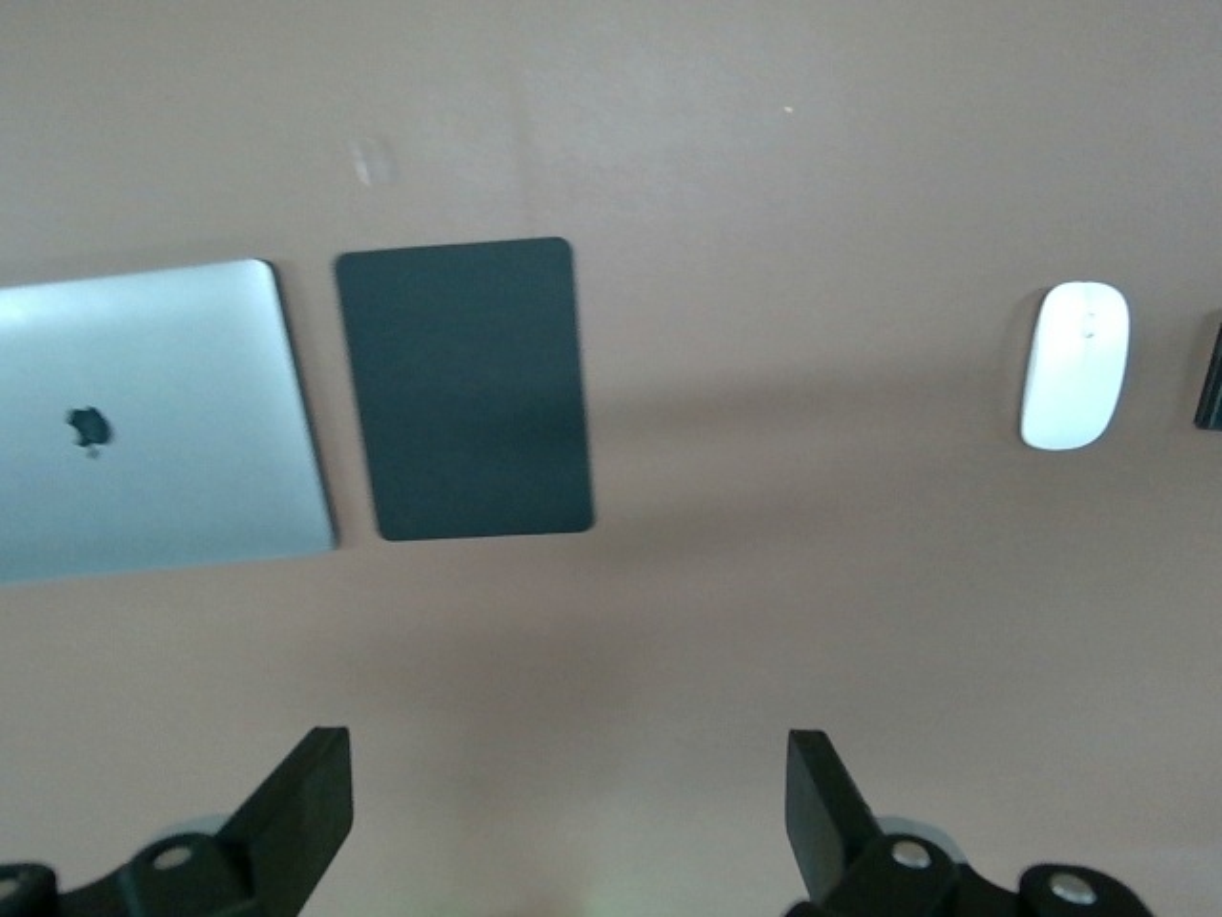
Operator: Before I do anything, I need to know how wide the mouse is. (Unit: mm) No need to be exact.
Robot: Best guess: 63 millimeters.
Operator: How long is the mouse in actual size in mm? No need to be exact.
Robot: around 113 millimeters
